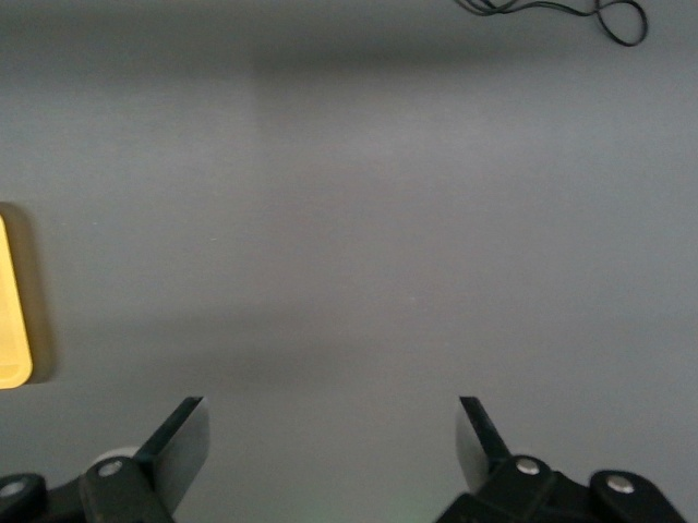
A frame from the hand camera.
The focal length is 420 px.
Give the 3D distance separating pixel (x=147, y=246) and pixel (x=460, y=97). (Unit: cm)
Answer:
approx. 47.7 centimetres
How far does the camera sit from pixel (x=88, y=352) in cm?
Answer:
approx. 61.5 centimetres
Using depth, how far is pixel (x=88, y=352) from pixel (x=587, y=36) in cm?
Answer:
approx. 82.3 centimetres
